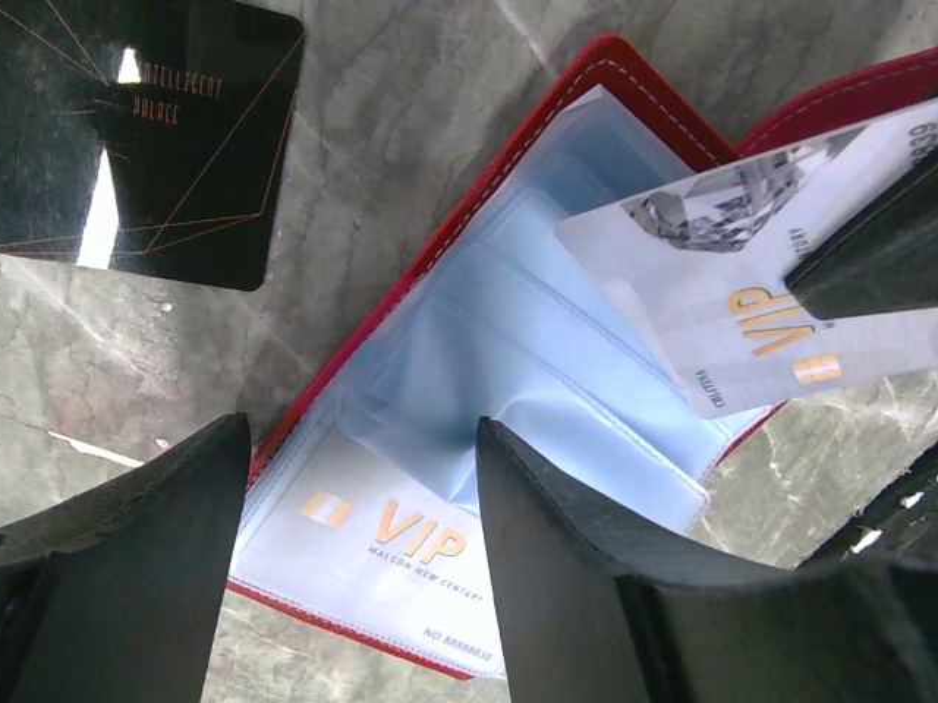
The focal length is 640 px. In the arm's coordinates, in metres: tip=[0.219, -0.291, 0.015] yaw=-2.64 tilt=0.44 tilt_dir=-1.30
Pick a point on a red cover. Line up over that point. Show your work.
Red cover: at (894, 84)
Where the gripper would land: (360, 429)
Error right in the image: about 0.096 m
Error up in the image: about 0.076 m
Image right, in the arm's axes = (cos(yaw), sin(yaw)) = (cos(-2.64), sin(-2.64)) = (-0.877, -0.481)
Image up, in the arm's axes = (-sin(yaw), cos(yaw)) = (0.481, -0.877)
Move = error right * image right + error up * image up = 0.096 * (-0.877, -0.481) + 0.076 * (0.481, -0.877) = (-0.048, -0.113) m
Target = tip + move = (0.219, -0.291) + (-0.048, -0.113) = (0.171, -0.404) m
Length of the move = sqrt((-0.048)^2 + (-0.113)^2) = 0.123 m
Lined up to begin with (within 0.02 m)? 0.123 >= 0.02, so no
